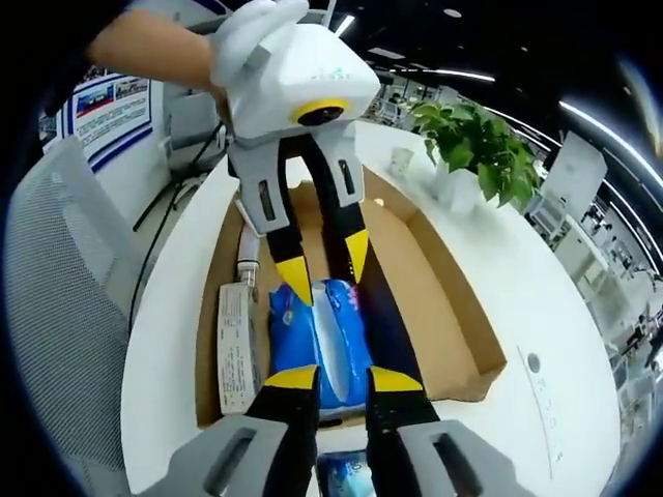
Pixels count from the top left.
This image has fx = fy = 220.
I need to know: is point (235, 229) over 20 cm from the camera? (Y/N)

Y

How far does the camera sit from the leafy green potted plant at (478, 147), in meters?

0.366 m

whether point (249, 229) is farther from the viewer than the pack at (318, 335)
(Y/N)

Y

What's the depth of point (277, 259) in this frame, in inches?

5.6 in

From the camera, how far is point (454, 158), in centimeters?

36.4 cm

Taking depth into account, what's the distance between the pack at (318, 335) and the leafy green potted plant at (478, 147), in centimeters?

49.2 cm

